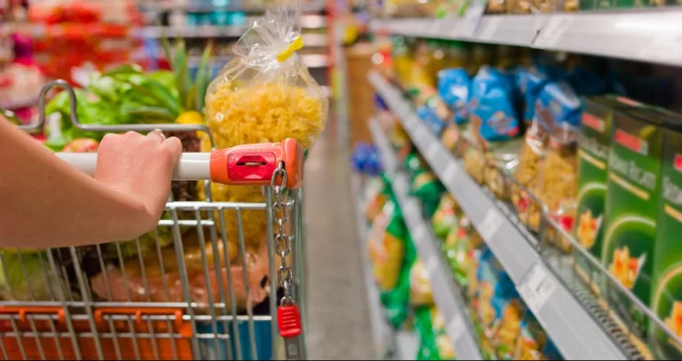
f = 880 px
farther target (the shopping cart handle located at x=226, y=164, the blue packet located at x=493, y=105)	the blue packet
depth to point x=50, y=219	76cm
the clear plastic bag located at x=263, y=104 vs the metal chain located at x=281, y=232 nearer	the metal chain
